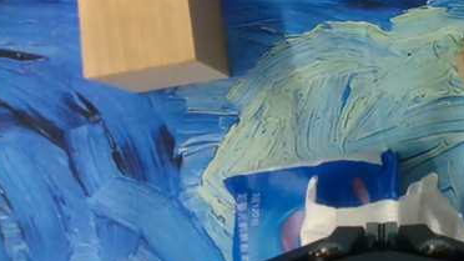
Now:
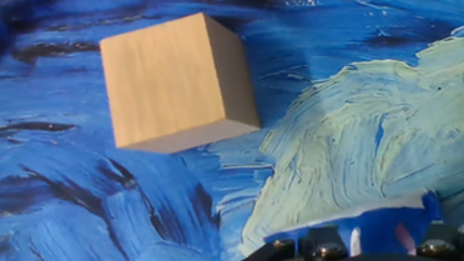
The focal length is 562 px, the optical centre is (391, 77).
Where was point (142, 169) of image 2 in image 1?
[108, 105]
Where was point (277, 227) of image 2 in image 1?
[237, 172]
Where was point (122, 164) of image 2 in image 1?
[88, 98]
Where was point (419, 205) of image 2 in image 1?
[378, 161]
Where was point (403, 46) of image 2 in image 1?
[378, 10]
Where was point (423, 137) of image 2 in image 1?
[389, 100]
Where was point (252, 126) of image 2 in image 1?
[221, 73]
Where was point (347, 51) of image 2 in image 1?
[323, 10]
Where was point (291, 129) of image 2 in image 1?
[260, 80]
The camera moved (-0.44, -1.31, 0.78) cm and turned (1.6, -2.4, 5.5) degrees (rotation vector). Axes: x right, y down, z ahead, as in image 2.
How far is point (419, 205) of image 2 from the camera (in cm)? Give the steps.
Same point in image 1: (378, 161)
Lens distortion: small
Without the rotation = (378, 161) rotated by (-1.6, 2.4, -5.5) degrees = (410, 177)
Shift in y = 177 − 205 = -28 px
Pixels from centre = 177 − 77 = 100 px
Depth = (focal length × move down − pixels from centre × move ahead) / shift = (562 × (-1.31) − 100 × 0.78) / (-28) = (-736.22 − 78) / (-28) = -814.22 / (-28) = 29.1 cm
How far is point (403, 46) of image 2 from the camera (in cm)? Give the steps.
Same point in image 1: (378, 10)
Lens distortion: small
Without the rotation = (378, 10) rotated by (-1.6, 2.4, -5.5) degrees = (396, 26)
Shift in y = 26 − 46 = -20 px
Pixels from centre = 26 − 77 = -51 px
Depth = (focal length × move down − pixels from centre × move ahead) / shift = (562 × (-1.31) − (-51) × 0.78) / (-20) = (-736.22 − (-39.78)) / (-20) = -696.44 / (-20) = 34.8 cm
